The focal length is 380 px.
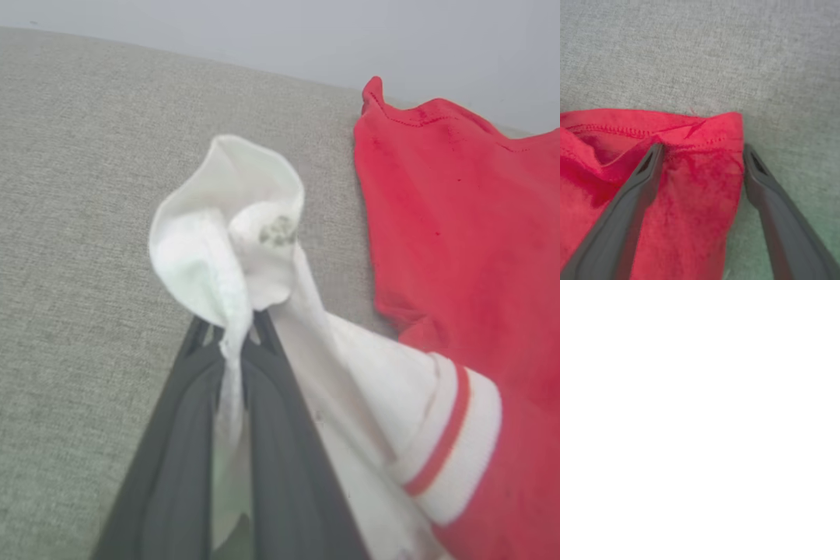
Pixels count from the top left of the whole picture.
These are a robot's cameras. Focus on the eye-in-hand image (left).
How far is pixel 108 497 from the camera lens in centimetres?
12.0

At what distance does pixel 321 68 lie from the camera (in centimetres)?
53.3

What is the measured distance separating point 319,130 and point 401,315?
0.545 feet

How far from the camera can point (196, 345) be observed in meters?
0.077

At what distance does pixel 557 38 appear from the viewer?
0.492 meters

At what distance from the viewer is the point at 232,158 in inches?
3.20

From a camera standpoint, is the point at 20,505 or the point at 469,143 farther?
the point at 469,143

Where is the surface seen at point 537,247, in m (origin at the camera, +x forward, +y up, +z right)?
(0.233, 0.019, 0.151)

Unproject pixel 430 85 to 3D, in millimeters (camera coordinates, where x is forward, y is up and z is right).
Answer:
(546, 276, 213)

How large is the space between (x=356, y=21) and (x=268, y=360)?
0.553 meters

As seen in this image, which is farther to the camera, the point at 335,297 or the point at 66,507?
the point at 335,297

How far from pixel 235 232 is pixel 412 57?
1.830 ft

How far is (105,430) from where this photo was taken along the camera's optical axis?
131mm

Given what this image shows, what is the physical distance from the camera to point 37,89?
0.251 m

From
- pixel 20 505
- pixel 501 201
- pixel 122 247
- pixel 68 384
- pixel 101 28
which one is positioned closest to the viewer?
pixel 20 505

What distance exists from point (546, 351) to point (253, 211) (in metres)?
0.176

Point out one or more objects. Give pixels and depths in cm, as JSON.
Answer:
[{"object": "pale wall", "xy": [140, 23], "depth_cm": 49.8}, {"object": "sleeve", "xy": [233, 233], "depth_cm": 8.3}]

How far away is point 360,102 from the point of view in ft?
1.099
